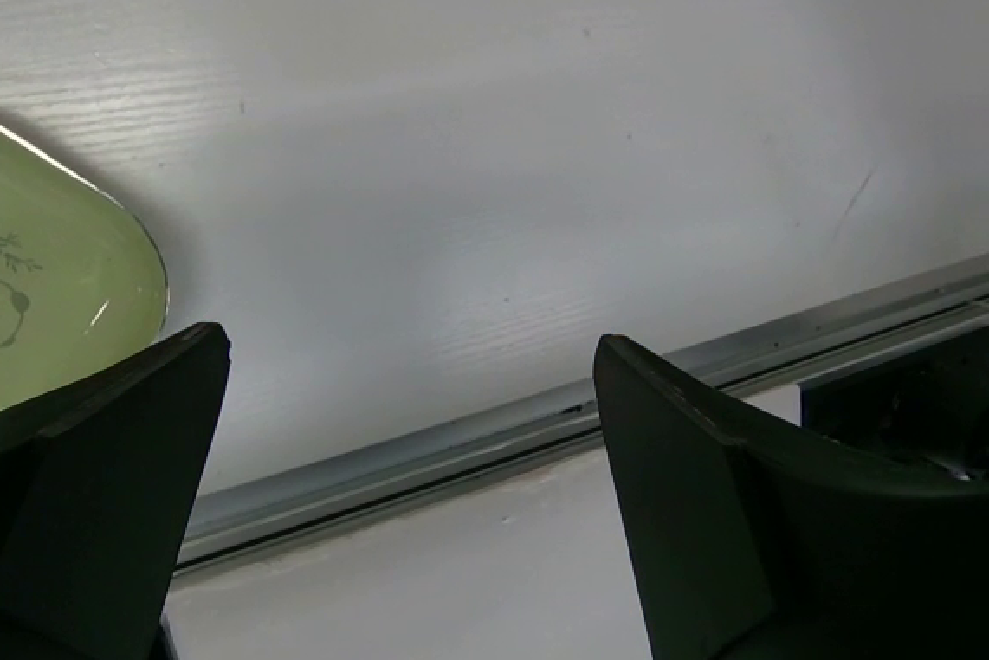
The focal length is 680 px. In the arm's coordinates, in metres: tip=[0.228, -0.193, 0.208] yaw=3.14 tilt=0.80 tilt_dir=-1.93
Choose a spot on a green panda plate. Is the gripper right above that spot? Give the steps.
Green panda plate: pixel (25, 284)
Spot straight below the gripper: (288, 243)
Gap right in the image ≈ -0.115 m
Gap up in the image ≈ -0.014 m
Image right, in the arm's axes = (cos(yaw), sin(yaw)) = (cos(3.14), sin(3.14)) = (-1.000, 0.002)
Image up, in the arm's axes = (-sin(yaw), cos(yaw)) = (-0.002, -1.000)
Move = gap right × image right + gap up × image up = -0.115 × (-1.000, 0.002) + (-0.014) × (-0.002, -1.000) = (0.115, 0.014) m
Goal = tip + move = (0.228, -0.193) + (0.115, 0.014) = (0.343, -0.179) m
Length of the move = √(0.115² + 0.014²) = 0.116 m
Lined up (within 0.02 m)? 0.116 ≥ 0.02, so no
